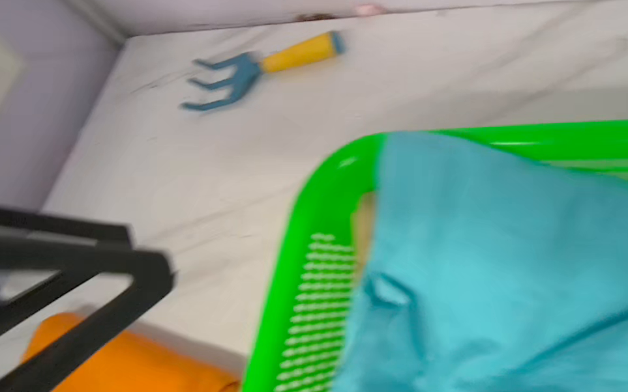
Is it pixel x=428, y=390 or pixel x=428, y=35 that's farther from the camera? pixel x=428, y=35
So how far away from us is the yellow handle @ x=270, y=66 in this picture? about 22.0in
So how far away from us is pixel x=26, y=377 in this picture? about 6.4in
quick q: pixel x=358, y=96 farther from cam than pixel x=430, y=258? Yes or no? yes
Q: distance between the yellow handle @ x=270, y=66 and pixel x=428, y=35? about 7.6in
